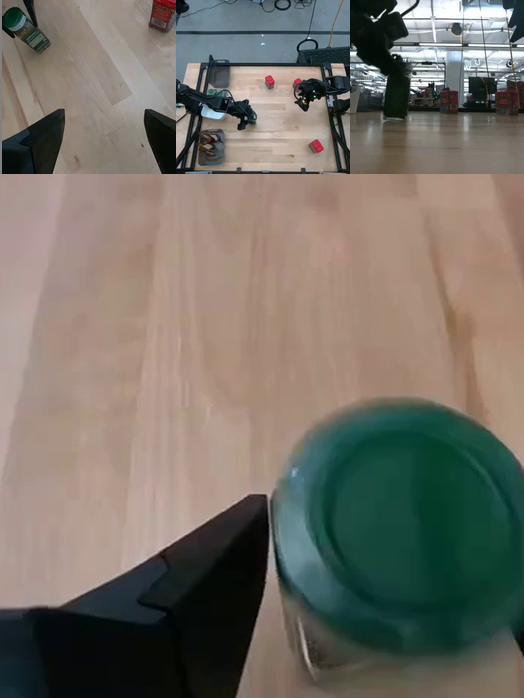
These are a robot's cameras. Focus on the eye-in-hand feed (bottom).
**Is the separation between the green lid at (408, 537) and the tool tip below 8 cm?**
yep

